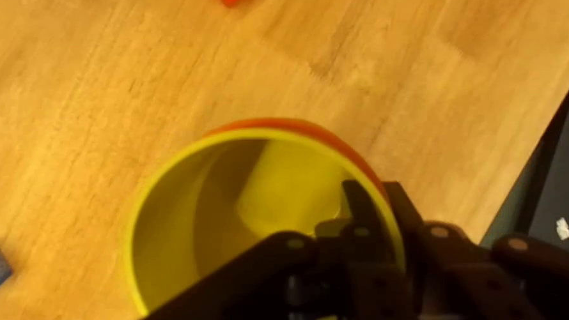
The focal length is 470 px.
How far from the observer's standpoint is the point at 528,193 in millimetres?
803

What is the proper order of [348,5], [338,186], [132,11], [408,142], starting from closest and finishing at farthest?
[338,186]
[132,11]
[348,5]
[408,142]

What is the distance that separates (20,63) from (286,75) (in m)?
0.202

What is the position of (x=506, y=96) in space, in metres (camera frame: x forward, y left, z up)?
(0.424, -0.201, 0.058)

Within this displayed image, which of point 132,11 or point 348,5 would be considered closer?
point 132,11

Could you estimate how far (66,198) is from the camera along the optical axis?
371mm

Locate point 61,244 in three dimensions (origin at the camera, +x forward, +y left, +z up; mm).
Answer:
(375, 178, -68)

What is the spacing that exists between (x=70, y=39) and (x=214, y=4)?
4.41 inches

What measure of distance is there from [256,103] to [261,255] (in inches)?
11.03

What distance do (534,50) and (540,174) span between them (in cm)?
43.2

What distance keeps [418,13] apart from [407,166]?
132 millimetres

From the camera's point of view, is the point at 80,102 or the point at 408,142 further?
the point at 408,142

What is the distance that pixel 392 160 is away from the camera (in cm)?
41.3

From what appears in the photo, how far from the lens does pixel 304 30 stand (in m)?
0.384

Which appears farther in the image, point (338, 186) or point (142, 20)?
point (142, 20)

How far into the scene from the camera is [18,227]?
36.8 cm

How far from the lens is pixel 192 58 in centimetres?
37.2

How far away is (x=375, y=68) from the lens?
0.399 meters

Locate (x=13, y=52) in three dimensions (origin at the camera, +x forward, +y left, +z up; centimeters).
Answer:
(35.0, 20.2, 8.0)

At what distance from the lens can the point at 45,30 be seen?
351 millimetres

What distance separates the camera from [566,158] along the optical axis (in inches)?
30.19

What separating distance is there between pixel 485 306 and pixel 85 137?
34.1cm

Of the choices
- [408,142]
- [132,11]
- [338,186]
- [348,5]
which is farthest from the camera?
[408,142]
